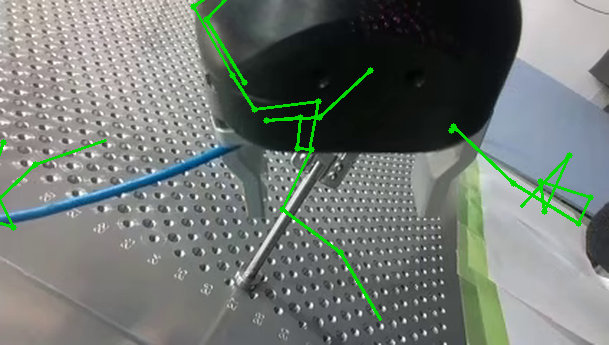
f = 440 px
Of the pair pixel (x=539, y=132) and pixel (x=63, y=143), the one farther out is pixel (x=539, y=132).
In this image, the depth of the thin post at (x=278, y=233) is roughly 284 mm.
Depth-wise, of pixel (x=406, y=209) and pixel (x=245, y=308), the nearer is pixel (x=245, y=308).
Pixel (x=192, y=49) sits 562 mm from the camera.
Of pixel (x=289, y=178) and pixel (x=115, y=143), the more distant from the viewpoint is pixel (x=289, y=178).
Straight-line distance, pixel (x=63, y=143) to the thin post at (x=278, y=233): 184 mm.
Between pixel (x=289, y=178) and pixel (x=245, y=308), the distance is 177 mm.
